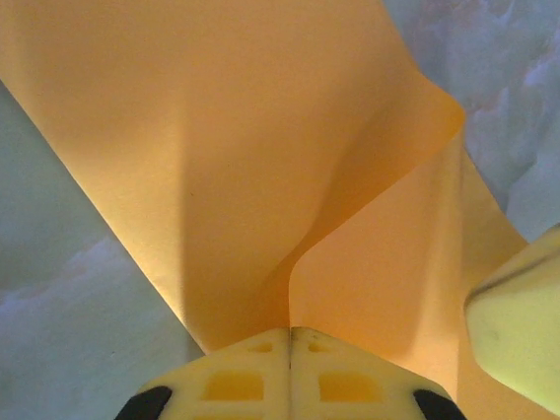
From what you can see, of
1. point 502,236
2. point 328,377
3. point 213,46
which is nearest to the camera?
point 328,377

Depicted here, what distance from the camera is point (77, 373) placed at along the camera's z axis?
0.08 metres

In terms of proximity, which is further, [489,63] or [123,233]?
[489,63]

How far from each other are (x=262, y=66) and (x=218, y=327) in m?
0.07

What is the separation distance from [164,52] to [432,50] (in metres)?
0.08

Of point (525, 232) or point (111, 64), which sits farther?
point (525, 232)

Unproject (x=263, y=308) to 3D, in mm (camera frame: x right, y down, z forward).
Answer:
(-4, 24, 94)

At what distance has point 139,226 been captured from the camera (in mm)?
86

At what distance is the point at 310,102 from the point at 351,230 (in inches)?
1.43

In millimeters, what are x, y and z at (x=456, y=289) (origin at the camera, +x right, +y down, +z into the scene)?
(54, 24, 118)

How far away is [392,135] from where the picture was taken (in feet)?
0.37

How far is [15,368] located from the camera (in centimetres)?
7.6

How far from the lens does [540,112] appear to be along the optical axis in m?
0.14

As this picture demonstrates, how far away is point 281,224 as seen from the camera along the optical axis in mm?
97

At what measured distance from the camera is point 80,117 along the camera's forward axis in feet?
0.27

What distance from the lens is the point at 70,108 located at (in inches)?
3.23

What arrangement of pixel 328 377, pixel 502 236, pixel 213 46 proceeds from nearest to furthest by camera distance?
pixel 328 377, pixel 213 46, pixel 502 236

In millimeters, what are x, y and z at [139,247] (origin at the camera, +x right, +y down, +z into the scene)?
(-31, 8, 86)

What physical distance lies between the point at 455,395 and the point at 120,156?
0.12 m

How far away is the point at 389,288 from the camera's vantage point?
108mm
